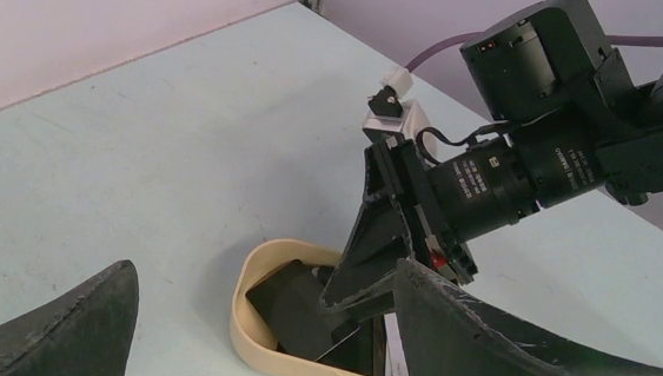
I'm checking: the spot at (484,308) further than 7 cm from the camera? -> yes
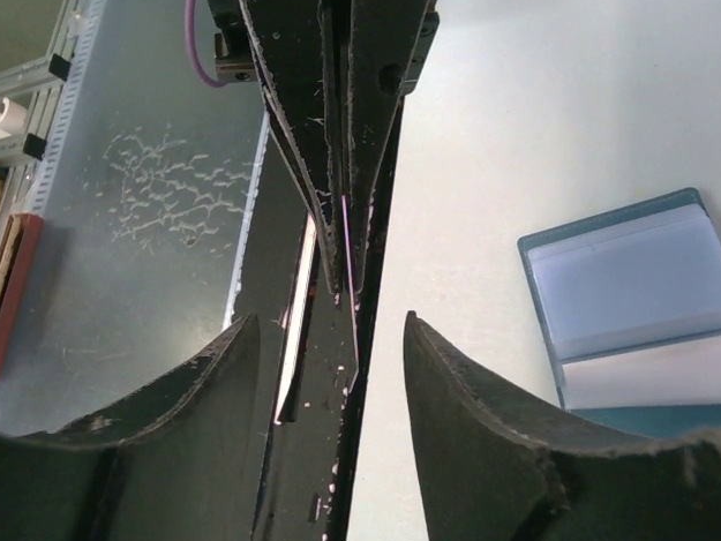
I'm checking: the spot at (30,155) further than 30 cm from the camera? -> yes
